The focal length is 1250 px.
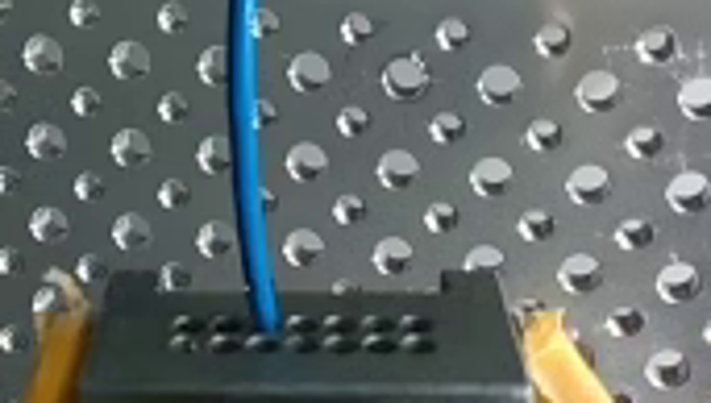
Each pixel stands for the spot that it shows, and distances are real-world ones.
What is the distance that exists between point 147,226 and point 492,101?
8.3 centimetres

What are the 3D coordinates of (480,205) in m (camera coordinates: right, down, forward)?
(0.027, 0.001, 0.270)

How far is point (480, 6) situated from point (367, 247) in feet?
0.191

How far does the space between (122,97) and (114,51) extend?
10 mm

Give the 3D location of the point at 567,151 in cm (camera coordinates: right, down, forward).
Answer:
(4.4, -1.0, 26.4)

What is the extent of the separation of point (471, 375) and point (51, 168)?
184mm

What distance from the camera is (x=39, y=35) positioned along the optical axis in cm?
27.1

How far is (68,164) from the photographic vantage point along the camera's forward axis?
0.280 meters

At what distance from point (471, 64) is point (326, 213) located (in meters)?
0.046

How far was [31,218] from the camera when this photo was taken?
11.22 inches

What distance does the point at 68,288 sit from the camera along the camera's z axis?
28.2cm

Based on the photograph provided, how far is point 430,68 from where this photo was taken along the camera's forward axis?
0.859ft

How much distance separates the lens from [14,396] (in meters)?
0.301

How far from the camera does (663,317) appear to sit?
27.2 centimetres

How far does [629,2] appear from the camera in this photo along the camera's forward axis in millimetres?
253

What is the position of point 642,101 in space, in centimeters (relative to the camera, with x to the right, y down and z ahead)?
(5.8, -2.0, 25.9)

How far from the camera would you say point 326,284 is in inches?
11.05

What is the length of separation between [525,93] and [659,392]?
7.3 cm
